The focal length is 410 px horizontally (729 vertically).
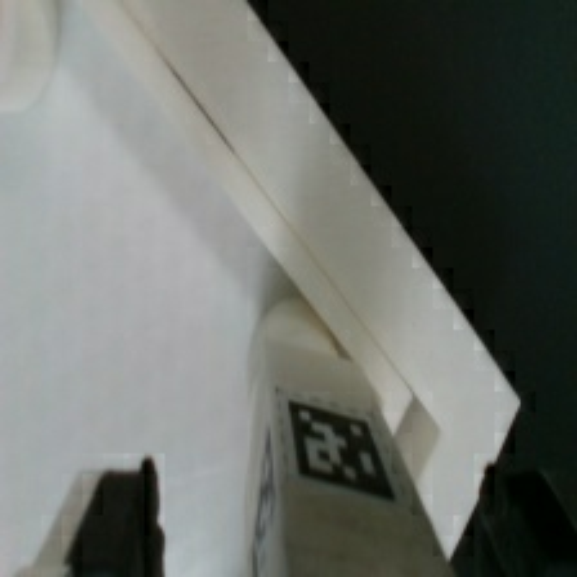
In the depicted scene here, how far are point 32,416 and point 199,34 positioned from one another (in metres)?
0.098

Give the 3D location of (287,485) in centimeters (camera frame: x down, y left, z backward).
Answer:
(2.1, 0.1, -7.7)

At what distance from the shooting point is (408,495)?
0.277ft

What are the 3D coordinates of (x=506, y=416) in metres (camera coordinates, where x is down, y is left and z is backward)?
(0.024, -0.070, -0.134)

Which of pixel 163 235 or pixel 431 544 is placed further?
pixel 163 235

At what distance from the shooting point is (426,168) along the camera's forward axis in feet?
0.491

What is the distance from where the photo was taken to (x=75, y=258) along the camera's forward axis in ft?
0.454

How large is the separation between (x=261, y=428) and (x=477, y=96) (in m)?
0.105

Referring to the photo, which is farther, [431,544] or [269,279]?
[269,279]

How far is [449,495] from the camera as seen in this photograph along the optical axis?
13.5 centimetres

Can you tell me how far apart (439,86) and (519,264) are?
0.051 m

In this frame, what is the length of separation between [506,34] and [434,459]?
9.0 cm

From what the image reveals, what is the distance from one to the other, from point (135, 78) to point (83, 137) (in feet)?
0.066

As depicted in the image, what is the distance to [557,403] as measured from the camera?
0.550 ft

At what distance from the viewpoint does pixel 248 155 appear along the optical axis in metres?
0.115

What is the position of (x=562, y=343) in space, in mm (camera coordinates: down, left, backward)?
(14, -109, -165)

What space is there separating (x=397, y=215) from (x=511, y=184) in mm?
44

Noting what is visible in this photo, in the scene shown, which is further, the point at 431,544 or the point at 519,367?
the point at 519,367

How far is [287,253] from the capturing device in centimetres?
11.9

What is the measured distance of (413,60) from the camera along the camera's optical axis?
14.5cm

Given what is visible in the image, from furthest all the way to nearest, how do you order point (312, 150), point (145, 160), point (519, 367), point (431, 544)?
point (519, 367) > point (145, 160) > point (312, 150) > point (431, 544)

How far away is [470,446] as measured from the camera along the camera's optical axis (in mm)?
133

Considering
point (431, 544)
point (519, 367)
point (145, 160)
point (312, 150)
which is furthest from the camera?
point (519, 367)
